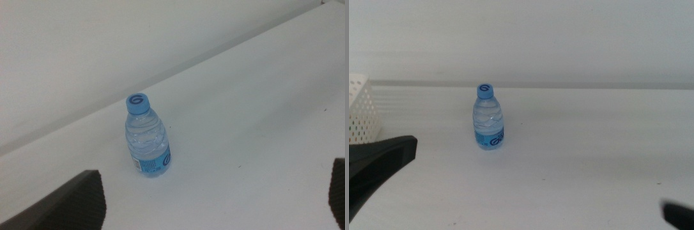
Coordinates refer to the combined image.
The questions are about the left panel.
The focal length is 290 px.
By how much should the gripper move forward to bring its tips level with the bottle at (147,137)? 28.7 centimetres
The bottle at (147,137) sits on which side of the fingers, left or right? left
